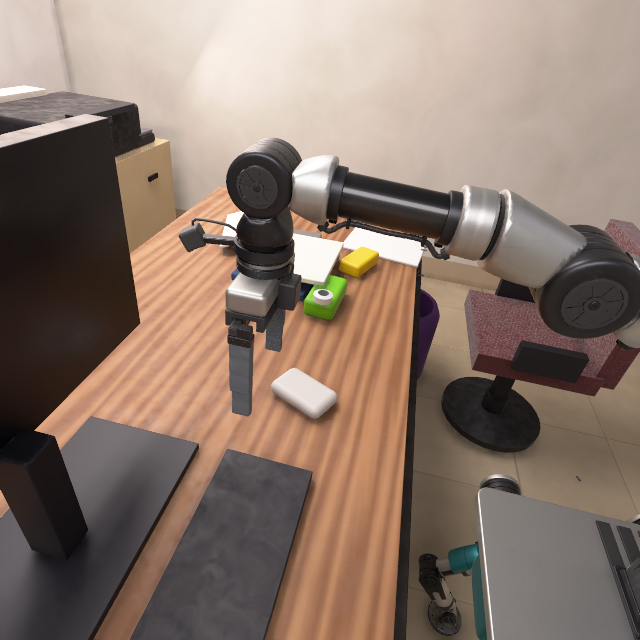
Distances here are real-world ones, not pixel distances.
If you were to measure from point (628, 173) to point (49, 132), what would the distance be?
297.0 cm

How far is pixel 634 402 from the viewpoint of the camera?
225.9cm

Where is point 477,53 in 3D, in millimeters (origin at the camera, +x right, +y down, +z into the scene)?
(851, -1441, 2361)

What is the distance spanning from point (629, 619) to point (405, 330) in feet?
2.496

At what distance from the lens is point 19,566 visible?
635 mm

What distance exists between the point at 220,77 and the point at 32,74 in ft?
3.652

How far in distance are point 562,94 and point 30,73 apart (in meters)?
3.067

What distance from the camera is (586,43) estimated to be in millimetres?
2243

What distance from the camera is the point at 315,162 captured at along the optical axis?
431 millimetres

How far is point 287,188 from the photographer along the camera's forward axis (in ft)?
1.409

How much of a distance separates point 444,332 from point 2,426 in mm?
2349

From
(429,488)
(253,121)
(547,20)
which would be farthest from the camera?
(253,121)

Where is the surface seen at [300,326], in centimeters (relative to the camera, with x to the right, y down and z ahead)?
(-5.5, 1.8, 122.2)

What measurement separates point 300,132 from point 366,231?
52.30 inches

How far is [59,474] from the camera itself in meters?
0.586

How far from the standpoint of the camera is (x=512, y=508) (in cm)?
92.0

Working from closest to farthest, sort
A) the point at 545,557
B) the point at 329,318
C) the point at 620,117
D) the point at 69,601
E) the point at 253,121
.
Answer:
the point at 69,601
the point at 545,557
the point at 329,318
the point at 620,117
the point at 253,121

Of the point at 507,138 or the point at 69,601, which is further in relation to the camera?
the point at 507,138

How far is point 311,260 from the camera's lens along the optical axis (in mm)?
1389

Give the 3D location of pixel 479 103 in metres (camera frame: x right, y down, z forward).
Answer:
(0.908, -1.232, 2.486)

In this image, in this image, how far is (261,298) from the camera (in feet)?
1.543

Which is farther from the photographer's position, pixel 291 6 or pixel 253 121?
pixel 253 121
